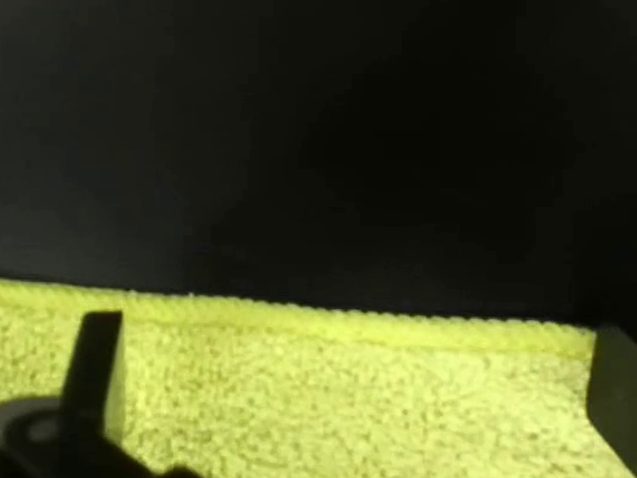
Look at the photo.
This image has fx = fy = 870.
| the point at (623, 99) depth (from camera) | 0.165 m. |
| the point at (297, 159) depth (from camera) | 0.170 m. |
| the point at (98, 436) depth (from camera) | 0.111 m. |
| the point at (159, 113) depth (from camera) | 0.169 m. |
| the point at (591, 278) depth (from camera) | 0.171 m. |
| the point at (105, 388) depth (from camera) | 0.126 m. |
